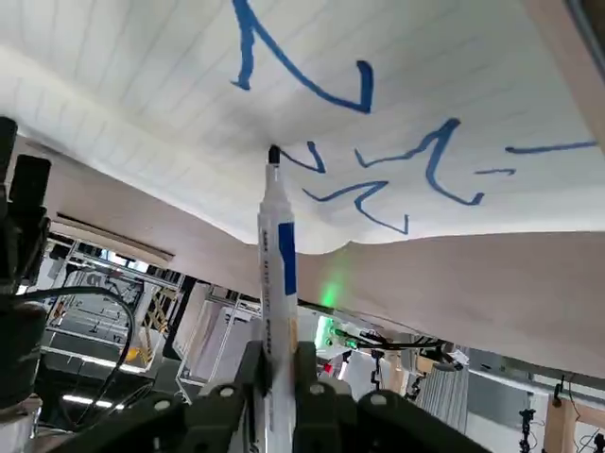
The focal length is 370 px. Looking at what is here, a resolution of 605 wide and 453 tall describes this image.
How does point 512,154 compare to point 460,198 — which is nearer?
point 512,154

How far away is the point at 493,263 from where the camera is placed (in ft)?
0.722

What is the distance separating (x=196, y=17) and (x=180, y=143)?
0.270ft

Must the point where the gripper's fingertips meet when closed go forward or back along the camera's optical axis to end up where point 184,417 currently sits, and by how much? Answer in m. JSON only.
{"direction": "back", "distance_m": 0.054}

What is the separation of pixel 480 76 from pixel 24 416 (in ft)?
0.989

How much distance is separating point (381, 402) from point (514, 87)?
0.283ft

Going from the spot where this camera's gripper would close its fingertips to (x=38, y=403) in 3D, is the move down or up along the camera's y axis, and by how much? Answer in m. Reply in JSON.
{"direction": "down", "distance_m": 0.065}

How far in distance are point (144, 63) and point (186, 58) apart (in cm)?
1.9

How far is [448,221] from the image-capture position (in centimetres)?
16.1

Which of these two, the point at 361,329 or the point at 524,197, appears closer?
the point at 524,197

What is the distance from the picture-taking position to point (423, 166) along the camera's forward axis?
12.7 cm

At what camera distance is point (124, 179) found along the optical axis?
269 mm

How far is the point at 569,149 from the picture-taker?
98mm

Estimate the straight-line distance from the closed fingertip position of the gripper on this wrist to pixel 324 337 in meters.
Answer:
0.725

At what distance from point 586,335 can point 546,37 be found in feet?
1.150

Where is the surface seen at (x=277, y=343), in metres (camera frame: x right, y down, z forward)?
(-0.010, 0.043, 0.135)

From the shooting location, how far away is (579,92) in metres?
0.080

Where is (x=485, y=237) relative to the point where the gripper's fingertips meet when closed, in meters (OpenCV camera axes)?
(0.101, -0.050, 0.030)

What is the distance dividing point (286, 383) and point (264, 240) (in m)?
0.056

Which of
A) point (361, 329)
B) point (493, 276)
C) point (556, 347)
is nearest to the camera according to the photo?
point (493, 276)

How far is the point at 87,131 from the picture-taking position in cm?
18.2

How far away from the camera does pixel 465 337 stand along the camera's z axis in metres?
0.581

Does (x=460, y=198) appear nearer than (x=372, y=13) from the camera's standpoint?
No

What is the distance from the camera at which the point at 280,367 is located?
0.137 meters

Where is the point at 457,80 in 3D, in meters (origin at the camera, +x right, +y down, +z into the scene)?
(0.037, -0.035, 0.087)

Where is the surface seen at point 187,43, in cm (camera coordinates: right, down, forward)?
(-3.2, -5.1, 10.1)

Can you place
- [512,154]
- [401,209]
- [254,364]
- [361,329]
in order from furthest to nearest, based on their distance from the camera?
[361,329], [401,209], [254,364], [512,154]
